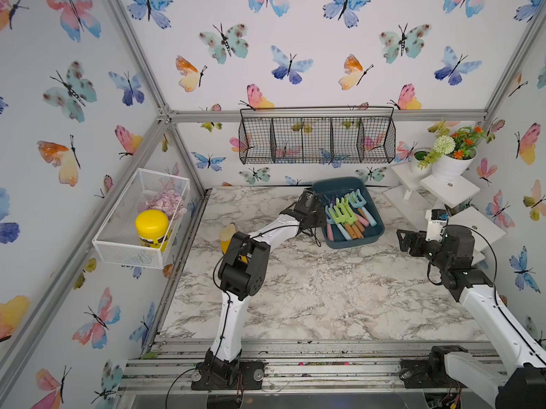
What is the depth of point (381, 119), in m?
0.943
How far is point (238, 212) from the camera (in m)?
1.158
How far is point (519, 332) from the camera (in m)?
0.458
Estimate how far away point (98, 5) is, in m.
0.676
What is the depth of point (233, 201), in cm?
120.7
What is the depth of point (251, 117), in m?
0.938
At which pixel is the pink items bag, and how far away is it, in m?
(171, 202), 0.705 m
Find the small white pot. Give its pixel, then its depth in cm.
(417, 154), 104.2 cm
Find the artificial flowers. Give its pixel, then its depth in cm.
(462, 144), 84.3 cm
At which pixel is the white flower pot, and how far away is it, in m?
(448, 168), 0.894 m
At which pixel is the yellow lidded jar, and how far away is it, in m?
(152, 224), 0.645 m
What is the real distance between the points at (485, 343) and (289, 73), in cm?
109.7
